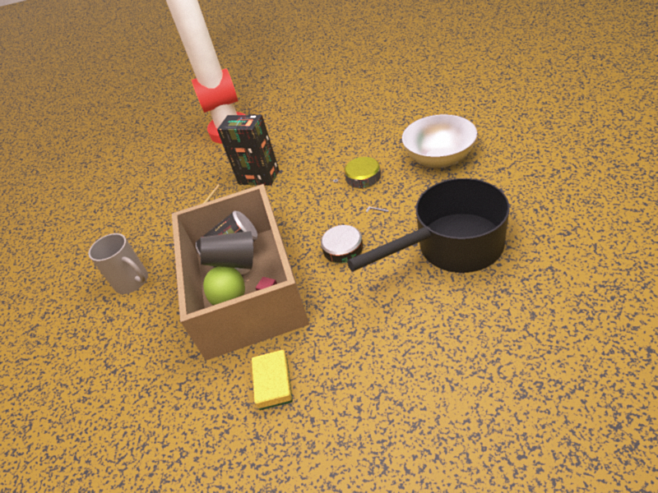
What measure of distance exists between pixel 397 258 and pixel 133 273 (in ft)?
1.809

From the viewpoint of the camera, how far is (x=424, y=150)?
123.2cm

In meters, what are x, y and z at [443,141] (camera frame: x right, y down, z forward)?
(0.282, -0.258, 1.235)

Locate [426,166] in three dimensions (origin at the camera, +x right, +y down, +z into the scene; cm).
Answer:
(22.7, -18.6, 116.9)

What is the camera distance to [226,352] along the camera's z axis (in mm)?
919

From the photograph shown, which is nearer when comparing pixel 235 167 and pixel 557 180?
pixel 557 180

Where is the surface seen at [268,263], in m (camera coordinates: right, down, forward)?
(-0.127, 0.036, 1.060)

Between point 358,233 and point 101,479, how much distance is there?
2.036 feet

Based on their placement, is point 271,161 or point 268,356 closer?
point 268,356

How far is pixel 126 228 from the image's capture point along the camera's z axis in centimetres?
124.1

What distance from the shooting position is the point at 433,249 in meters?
0.941

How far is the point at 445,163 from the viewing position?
1128 mm

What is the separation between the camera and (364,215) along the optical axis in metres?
1.115

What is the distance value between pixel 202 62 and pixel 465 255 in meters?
0.830

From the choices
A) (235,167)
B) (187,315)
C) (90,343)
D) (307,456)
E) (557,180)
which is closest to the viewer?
(307,456)

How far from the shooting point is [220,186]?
4.244 ft

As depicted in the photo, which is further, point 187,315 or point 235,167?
point 235,167

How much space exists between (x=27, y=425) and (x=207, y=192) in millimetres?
642

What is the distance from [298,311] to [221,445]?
0.252 m

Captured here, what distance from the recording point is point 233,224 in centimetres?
100.2

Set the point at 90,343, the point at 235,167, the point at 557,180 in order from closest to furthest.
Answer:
1. the point at 90,343
2. the point at 557,180
3. the point at 235,167

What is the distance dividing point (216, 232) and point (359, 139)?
0.509m

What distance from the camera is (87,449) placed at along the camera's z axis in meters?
0.835
